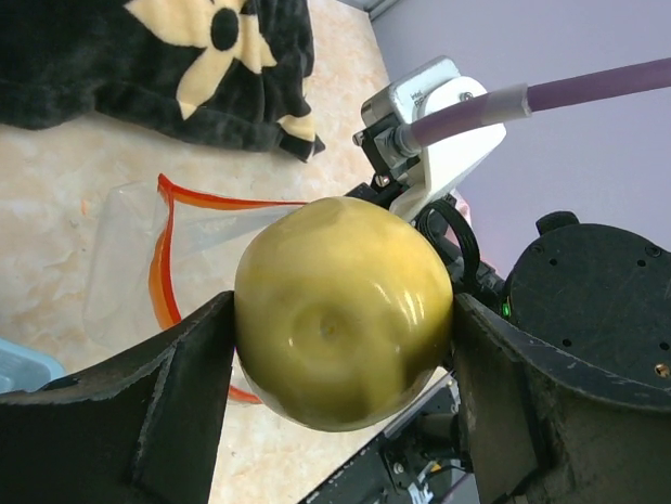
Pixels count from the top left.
- Tell me which of the spot at column 89, row 333 and the spot at column 171, row 177 sits nearer to the lens.
- That would be the spot at column 89, row 333.
- Now find how far the spot at column 103, row 208 is from the spot at column 171, row 177. In cm, please. A rough figure will do.
- Approximately 8 cm.
- dist the spot at column 89, row 333 to the spot at column 447, row 124, in cm? A rough figure will do.
- Around 34 cm.
- How far back from the lens is the spot at column 323, row 456, in cm? A rough figure will do.
- Maybe 50 cm.
- At what distance from the camera does the spot at column 25, row 327 appear, in cm? A rough figure will do.
- Depth: 33 cm.
- What depth would a depth sensor at the camera report for the spot at column 103, row 208, in cm? A rough figure will do.
- Estimated at 39 cm.
- Which is farther from the spot the photo was taken from, the spot at column 447, row 124 or the spot at column 564, row 376?
- It would be the spot at column 447, row 124.
